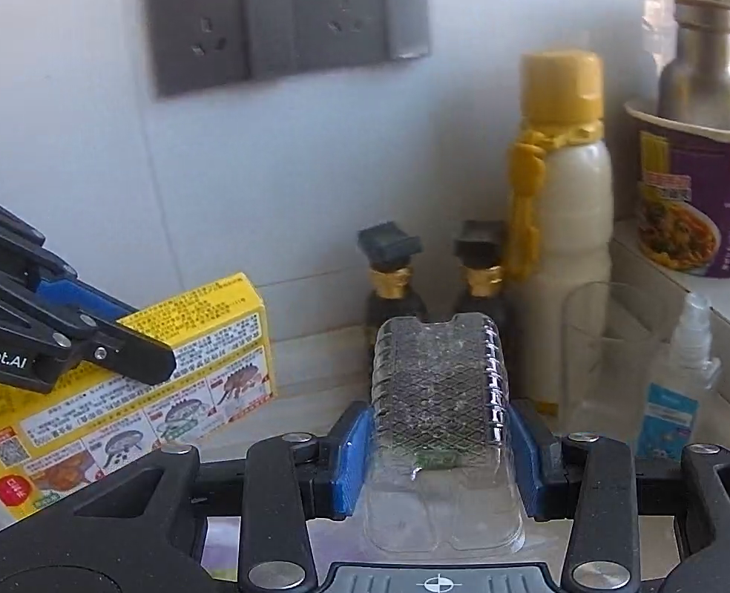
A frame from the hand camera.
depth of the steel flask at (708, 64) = 10.2in
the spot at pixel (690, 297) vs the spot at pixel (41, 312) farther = the spot at pixel (690, 297)
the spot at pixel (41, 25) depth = 10.3in
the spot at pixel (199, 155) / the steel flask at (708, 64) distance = 12.1in
